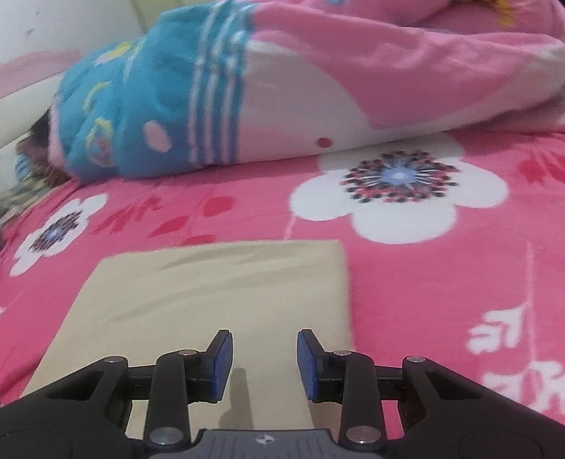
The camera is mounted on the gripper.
The estimated depth of the surface at 4,366 from the camera is twenty-five centimetres.
The surface at 513,115 appears at a camera distance of thirty-nine centimetres.
The distance between the camera and the surface at 511,288 comes out to twenty centimetres.
The surface at 115,22 has a depth from the camera of one hundred eighty-two centimetres.
In terms of distance to the camera, between the surface at 241,5 and the surface at 461,347 the larger belongs to the surface at 241,5.
